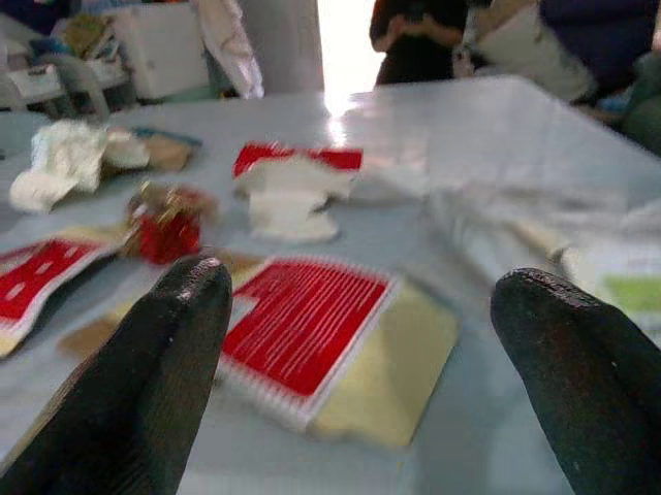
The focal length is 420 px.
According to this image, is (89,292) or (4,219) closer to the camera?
(89,292)

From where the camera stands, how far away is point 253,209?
33.7 cm

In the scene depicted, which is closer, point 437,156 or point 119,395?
point 119,395

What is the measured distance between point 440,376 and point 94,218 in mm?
322

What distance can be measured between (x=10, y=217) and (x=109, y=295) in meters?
0.209

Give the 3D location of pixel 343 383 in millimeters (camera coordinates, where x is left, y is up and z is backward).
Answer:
(-4, -53, -166)

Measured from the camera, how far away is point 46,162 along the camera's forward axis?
0.387 metres

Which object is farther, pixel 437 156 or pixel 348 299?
pixel 437 156

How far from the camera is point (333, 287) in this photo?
21.4 cm

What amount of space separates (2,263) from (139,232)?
0.083m

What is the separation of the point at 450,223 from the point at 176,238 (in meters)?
0.174

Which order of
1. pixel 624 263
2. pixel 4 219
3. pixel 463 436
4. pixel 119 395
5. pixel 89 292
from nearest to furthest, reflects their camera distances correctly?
pixel 119 395 < pixel 463 436 < pixel 624 263 < pixel 89 292 < pixel 4 219

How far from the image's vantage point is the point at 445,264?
241 mm

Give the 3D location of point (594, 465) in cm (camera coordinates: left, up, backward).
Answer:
(-4.2, -3.5, -6.8)

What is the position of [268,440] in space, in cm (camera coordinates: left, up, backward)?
(2.5, -7.2, -15.7)

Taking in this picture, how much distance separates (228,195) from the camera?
38.0 centimetres

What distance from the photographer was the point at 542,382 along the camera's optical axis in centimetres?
8.3

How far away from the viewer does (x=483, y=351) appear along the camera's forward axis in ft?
0.614

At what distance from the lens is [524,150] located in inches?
16.61

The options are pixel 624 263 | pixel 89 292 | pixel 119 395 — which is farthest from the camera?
pixel 89 292

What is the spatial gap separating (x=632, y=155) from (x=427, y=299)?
0.313m

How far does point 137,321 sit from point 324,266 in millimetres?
162

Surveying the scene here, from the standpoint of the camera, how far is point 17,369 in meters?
0.202
